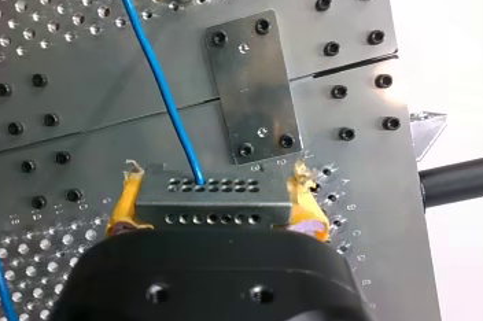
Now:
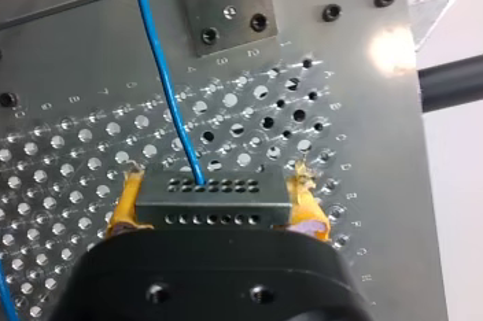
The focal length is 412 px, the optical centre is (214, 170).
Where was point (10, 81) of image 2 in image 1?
[76, 179]
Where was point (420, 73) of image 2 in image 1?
[423, 179]
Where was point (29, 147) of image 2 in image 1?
[89, 233]
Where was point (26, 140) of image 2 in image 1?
[87, 228]
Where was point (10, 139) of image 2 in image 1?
[73, 226]
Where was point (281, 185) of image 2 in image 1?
on the gripper
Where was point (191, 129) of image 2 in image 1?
hidden
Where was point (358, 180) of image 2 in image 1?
[369, 270]
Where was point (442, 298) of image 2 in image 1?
out of view
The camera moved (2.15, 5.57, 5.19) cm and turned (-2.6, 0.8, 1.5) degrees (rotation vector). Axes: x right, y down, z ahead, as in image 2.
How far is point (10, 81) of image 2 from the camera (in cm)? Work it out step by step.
In image 1: (76, 179)
Lens distortion: small
Without the rotation = (76, 179) rotated by (2.6, -0.8, -1.5) degrees = (70, 164)
Shift in y = 164 - 81 = 83 px
Pixels from centre = 164 - 170 = -6 px
Depth = (focal length * move down - pixels from centre * move ahead) / shift = (412 * 5.57 - (-6) * 5.19) / 83 = (2294.84 - (-31.14)) / 83 = 2325.98 / 83 = 28.0 cm
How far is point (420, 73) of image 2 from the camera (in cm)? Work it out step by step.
In image 1: (423, 179)
Lens distortion: small
Without the rotation = (423, 179) rotated by (2.6, -0.8, -1.5) degrees = (416, 155)
Shift in y = 155 - 73 = 82 px
Pixels from centre = 155 - 170 = -15 px
Depth = (focal length * move down - pixels from centre * move ahead) / shift = (412 * 5.57 - (-15) * 5.19) / 82 = (2294.84 - (-77.85)) / 82 = 2372.69 / 82 = 28.9 cm
